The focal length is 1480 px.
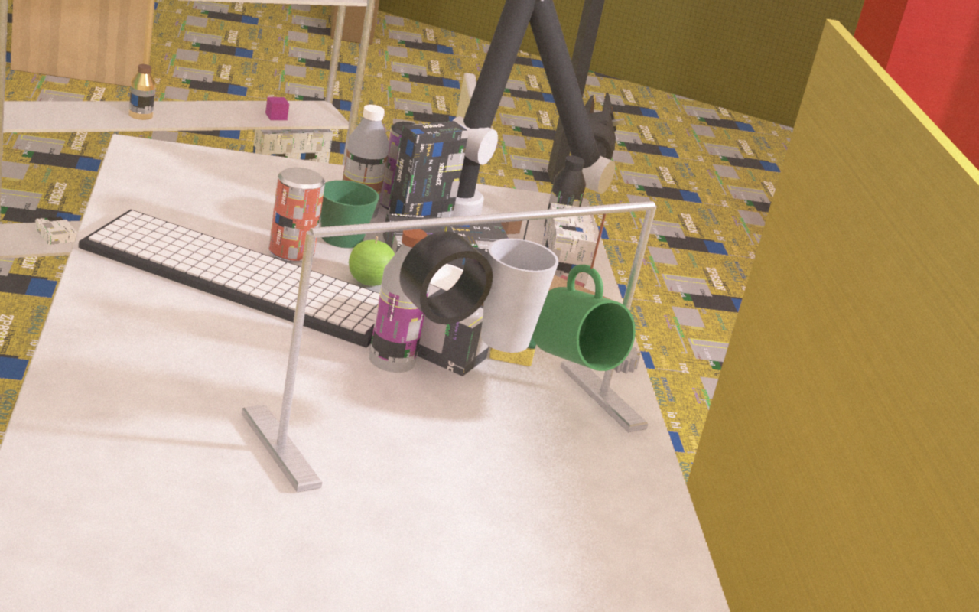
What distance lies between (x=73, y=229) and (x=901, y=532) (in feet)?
7.371

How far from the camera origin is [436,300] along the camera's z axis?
1.685m

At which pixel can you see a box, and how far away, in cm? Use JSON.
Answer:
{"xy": [570, 242], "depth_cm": 217.4}

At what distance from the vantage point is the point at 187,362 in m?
1.817

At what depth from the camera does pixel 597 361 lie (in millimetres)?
1824

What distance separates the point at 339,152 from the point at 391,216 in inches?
83.80

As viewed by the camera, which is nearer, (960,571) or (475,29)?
(960,571)

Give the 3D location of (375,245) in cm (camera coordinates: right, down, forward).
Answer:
(-15.9, -8.5, 205.8)

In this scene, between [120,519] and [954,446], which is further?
[954,446]

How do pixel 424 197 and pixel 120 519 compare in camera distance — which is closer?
pixel 120 519

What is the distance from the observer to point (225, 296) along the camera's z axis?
196.9 centimetres

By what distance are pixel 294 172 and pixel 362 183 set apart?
5.91 inches

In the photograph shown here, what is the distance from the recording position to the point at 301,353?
6.191ft

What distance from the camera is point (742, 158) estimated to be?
4.878 meters

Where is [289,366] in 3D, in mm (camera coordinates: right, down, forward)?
(-221, 67, 1630)

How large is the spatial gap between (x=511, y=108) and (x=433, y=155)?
8.952ft

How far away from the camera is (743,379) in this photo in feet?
8.467

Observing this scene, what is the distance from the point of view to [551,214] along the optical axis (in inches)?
67.50
